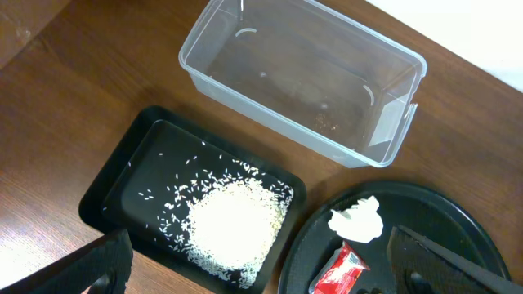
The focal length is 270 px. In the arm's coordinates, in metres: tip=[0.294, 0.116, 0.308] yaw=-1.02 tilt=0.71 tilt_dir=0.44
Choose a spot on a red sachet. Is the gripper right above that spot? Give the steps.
Red sachet: at (340, 273)
Spot straight below the gripper: (241, 220)
Gap right in the picture ≈ 0.147 m
Gap up in the picture ≈ -0.073 m
Picture right, in the arm's axes = (cos(yaw), sin(yaw)) = (cos(-1.02), sin(-1.02)) = (0.523, -0.852)
Picture up, in the arm's axes = (-sin(yaw), cos(yaw)) = (0.852, 0.523)
Move = gap right × picture right + gap up × picture up = 0.147 × (0.523, -0.852) + (-0.073) × (0.852, 0.523) = (0.015, -0.163) m
Target = tip + move = (0.294, 0.116) + (0.015, -0.163) = (0.309, -0.047) m
Distance to move = √(0.015² + (-0.163)²) = 0.164 m
Lined up (within 0.02 m)? 0.164 ≥ 0.02, so no
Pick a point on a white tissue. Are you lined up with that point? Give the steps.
White tissue: at (356, 224)
Spot straight below the gripper: (241, 220)
Gap right in the picture ≈ 0.165 m
Gap up in the picture ≈ -0.003 m
Picture right, in the arm's axes = (cos(yaw), sin(yaw)) = (cos(-1.02), sin(-1.02)) = (0.523, -0.852)
Picture up, in the arm's axes = (-sin(yaw), cos(yaw)) = (0.852, 0.523)
Move = gap right × picture right + gap up × picture up = 0.165 × (0.523, -0.852) + (-0.003) × (0.852, 0.523) = (0.084, -0.142) m
Target = tip + move = (0.294, 0.116) + (0.084, -0.142) = (0.378, -0.026) m
Distance to move = √(0.084² + (-0.142)²) = 0.165 m
Lined up (within 0.02 m)? 0.165 ≥ 0.02, so no
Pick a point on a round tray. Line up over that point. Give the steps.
Round tray: at (414, 207)
Spot straight below the gripper: (241, 220)
Gap right in the picture ≈ 0.283 m
Gap up in the picture ≈ 0.022 m
Picture right, in the arm's axes = (cos(yaw), sin(yaw)) = (cos(-1.02), sin(-1.02)) = (0.523, -0.852)
Picture up, in the arm's axes = (-sin(yaw), cos(yaw)) = (0.852, 0.523)
Move = gap right × picture right + gap up × picture up = 0.283 × (0.523, -0.852) + 0.022 × (0.852, 0.523) = (0.167, -0.230) m
Target = tip + move = (0.294, 0.116) + (0.167, -0.230) = (0.461, -0.114) m
Distance to move = √(0.167² + (-0.230)²) = 0.284 m
Lined up already (within 0.02 m)? 0.284 ≥ 0.02, so no
